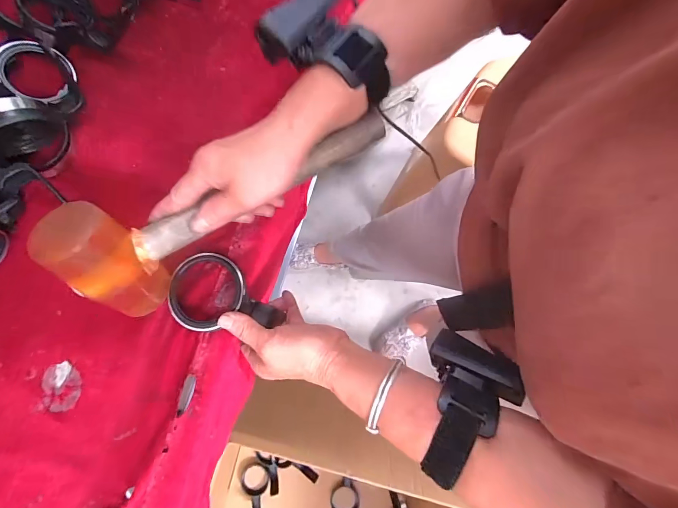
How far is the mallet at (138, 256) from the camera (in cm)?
27.0
